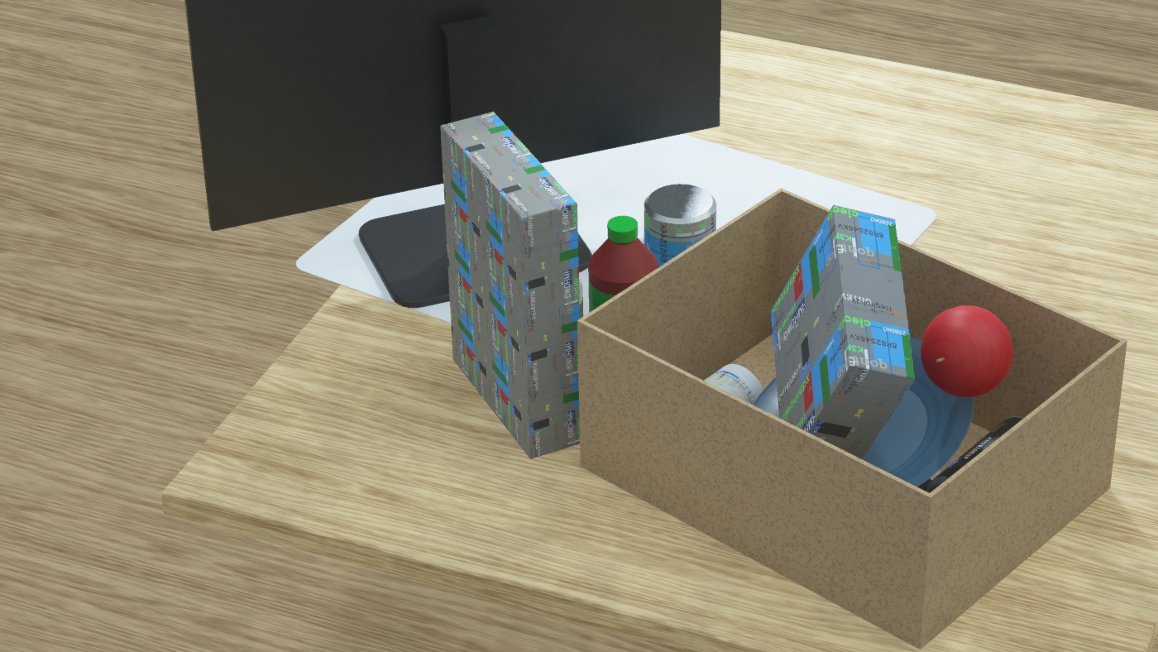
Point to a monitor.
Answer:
(415, 71)

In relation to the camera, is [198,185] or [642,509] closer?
[642,509]

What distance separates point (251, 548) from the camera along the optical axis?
3991 mm

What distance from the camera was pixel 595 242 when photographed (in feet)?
9.812

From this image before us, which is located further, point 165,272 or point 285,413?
point 165,272

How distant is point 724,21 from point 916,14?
1.182ft

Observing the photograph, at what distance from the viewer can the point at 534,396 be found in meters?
2.645

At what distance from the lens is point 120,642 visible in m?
3.832

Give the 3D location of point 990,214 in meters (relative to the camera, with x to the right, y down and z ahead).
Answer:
(0.444, -0.120, 3.024)

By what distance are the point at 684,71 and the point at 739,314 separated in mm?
311

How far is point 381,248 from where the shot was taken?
9.747 ft

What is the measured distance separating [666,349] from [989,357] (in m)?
0.341

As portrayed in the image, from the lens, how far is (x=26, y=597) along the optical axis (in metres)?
3.912

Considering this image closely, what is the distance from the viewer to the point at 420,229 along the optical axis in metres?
3.000

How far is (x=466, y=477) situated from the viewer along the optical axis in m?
2.664

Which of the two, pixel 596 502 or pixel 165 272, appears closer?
pixel 596 502

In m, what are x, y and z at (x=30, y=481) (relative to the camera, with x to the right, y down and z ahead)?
(-0.809, 0.229, 4.129)

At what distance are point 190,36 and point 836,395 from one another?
29.12 inches
